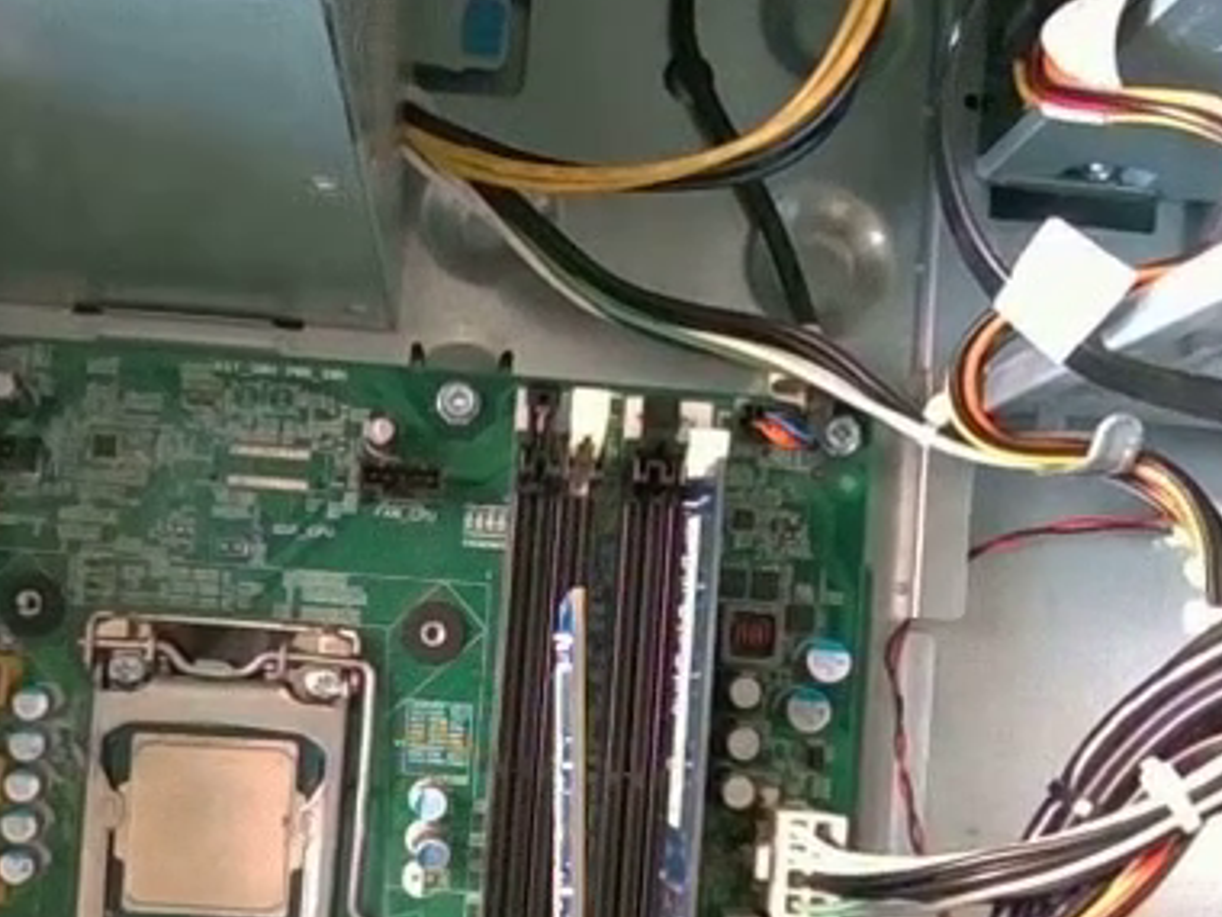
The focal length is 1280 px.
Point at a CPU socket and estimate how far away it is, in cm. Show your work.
Pixel: (229, 728)
Edge pixels: (89, 810), (362, 820)
Span in the image = sqrt((362 - 89)^2 + (820 - 810)^2) = 273 px
Actual span ≈ 4.9 cm
Distance = focal length * actual span / span in the image = 1280 * 4.9 / 273 = 23.0 cm
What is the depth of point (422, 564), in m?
0.24
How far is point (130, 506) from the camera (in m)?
0.24
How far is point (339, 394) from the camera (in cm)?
24.0
